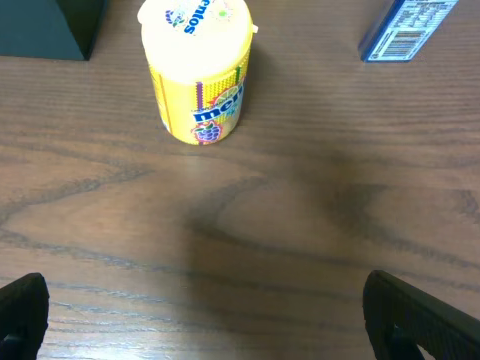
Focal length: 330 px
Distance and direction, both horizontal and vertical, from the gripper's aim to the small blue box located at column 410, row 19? Right 139 mm / up 79 mm.
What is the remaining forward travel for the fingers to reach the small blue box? 168 mm.
